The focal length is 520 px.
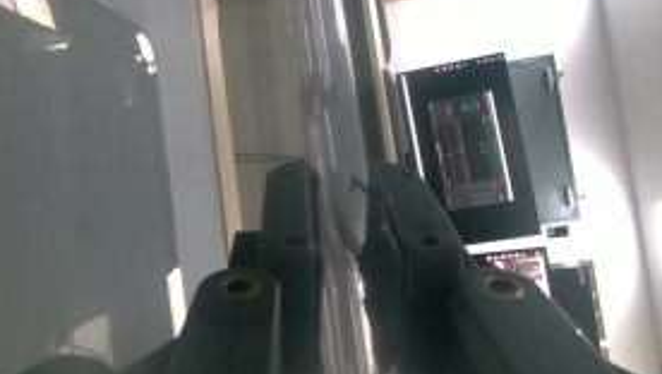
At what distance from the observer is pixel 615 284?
393.3cm

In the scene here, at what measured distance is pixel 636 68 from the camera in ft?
12.112

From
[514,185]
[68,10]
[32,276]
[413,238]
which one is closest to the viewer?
[413,238]

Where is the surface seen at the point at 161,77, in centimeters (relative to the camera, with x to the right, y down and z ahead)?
(-10.2, -6.6, 30.5)

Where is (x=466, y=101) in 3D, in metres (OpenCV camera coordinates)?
(0.442, -0.281, 1.741)

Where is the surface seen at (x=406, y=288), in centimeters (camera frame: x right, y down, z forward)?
(1.1, 1.5, 7.7)

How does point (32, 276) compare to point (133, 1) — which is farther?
point (133, 1)

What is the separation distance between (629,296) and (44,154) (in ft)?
14.532

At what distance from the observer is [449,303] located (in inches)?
3.00

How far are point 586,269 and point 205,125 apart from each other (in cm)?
401.4

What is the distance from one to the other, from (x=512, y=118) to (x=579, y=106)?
8.464 feet

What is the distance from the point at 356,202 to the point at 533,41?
169.53 inches

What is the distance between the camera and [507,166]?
170.6 cm

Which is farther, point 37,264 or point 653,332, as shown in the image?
point 653,332

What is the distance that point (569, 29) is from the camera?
395.4 cm

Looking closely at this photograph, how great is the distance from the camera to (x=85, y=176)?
22.2cm

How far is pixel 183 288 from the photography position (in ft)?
0.964

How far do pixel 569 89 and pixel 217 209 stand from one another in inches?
161.62

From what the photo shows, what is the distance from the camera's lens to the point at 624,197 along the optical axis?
3.929m

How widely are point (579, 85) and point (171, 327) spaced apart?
4.219m

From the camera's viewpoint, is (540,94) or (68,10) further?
(540,94)

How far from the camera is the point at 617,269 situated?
3.933m

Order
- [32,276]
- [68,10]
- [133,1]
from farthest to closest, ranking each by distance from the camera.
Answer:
[133,1] → [68,10] → [32,276]
